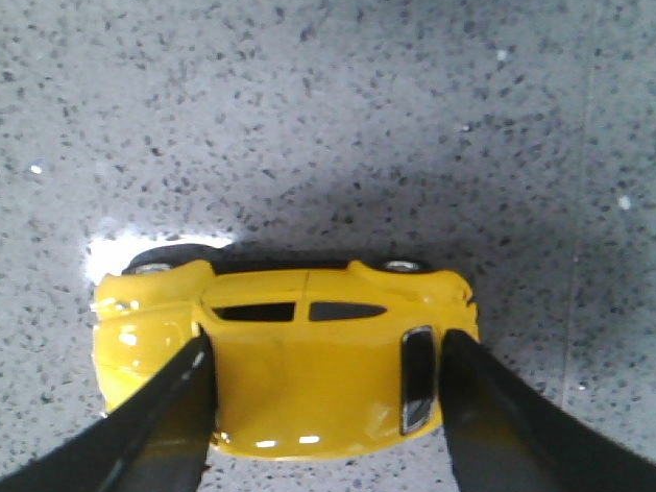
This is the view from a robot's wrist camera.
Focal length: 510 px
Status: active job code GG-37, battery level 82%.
Depth estimate for the spot at pixel [515, 206], please. I need it in millimeters. Tell me briefly.
About 147 mm from the camera.

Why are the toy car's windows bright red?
The toy car's windows are not red; they are black.

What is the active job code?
GG-37

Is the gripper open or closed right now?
The gripper is open, with its two fingers apart.

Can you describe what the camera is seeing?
A shiny yellow toy car with dark windows sits on a grey speckled surface. Two dark gripper fingers reach in from the bottom of the view, one toward each end of the car. Light reflects off the surface beside the car.

Is distance camera to the spot at pixel [94, 215] smaller than 200 mm?
Yep.

Need depth of the beetle at [298, 371] from the camera. I need it in millimeters. Answer in a sentence.
It's 117 mm away.

